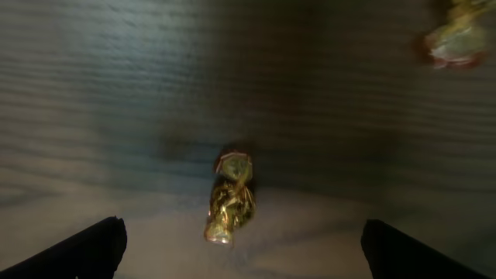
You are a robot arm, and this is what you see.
Edge to edge, how wide is the gold-wrapped candy at x=231, y=211 (m)? 0.021 meters
How far does the camera sit from the gold-wrapped candy at x=231, y=211 (m)? 0.119 meters
